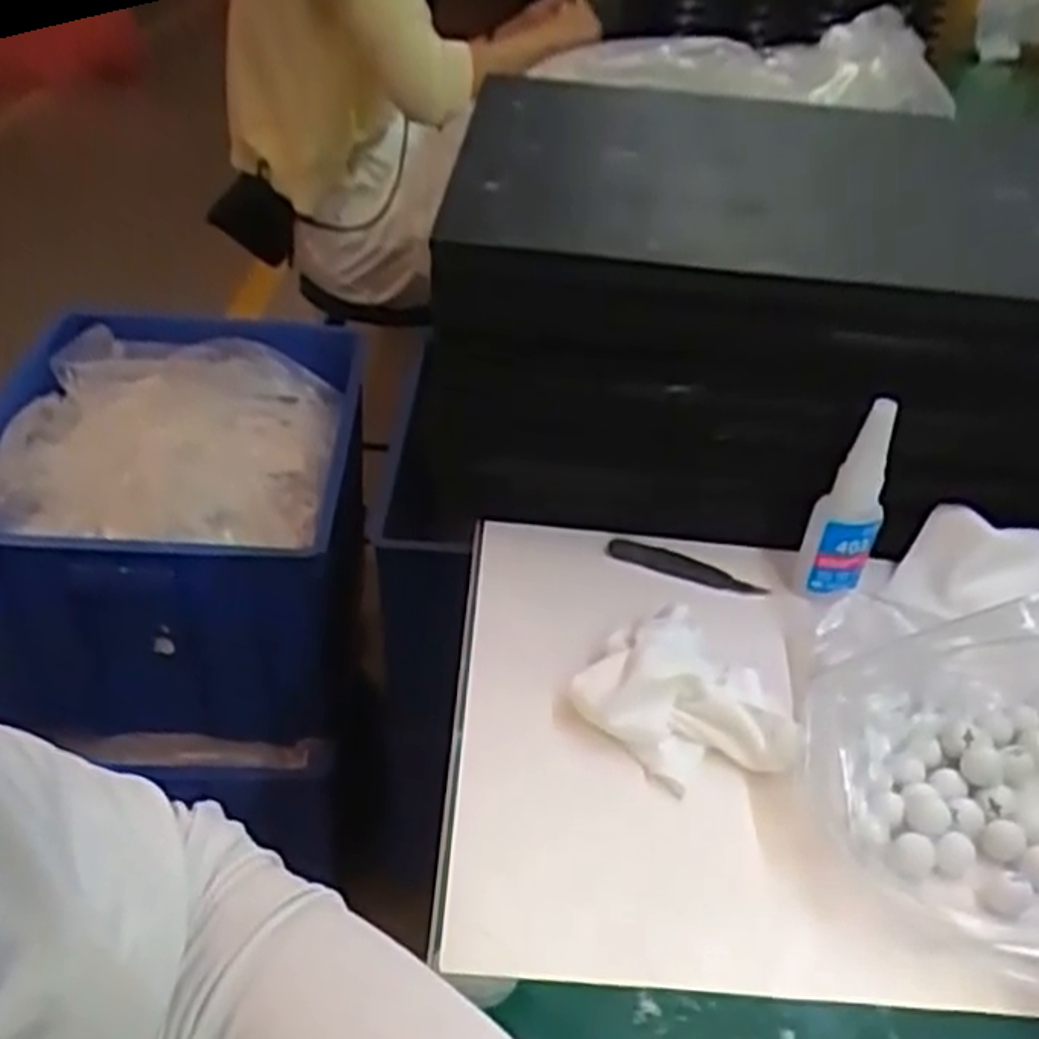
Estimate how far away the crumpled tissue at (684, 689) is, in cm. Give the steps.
Edge pixels: (616, 630), (767, 774)
Real span ~ 8.8 cm
Span in pixels = sqrt((767 - 616)**2 + (774 - 630)**2) = 209 px
Focal length ~ 1040 px
Depth = focal length * real span / span in pixels = 1040 * 8.8 / 209 = 43.8 cm
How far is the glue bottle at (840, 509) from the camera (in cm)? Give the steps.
Edge pixels: (891, 399), (817, 597)
Real span ~ 10.2 cm
Span in pixels = sqrt((891 - 817)**2 + (597 - 399)**2) = 211 px
Depth = focal length * real span / span in pixels = 1040 * 10.2 / 211 = 50.3 cm
